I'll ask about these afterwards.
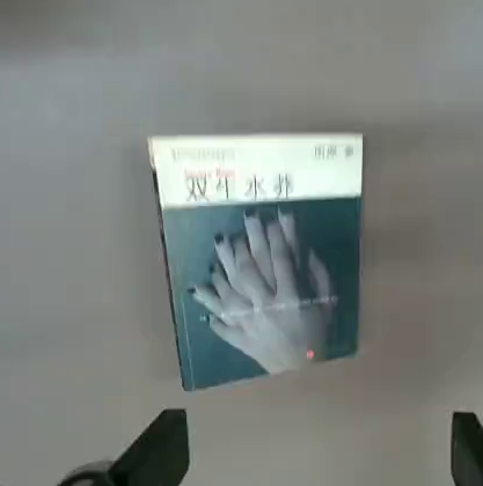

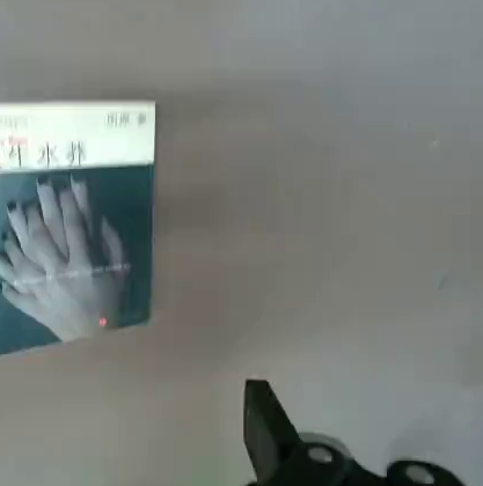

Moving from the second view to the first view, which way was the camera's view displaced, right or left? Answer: left
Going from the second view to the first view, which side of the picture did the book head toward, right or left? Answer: right
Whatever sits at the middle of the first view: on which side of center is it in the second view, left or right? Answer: left
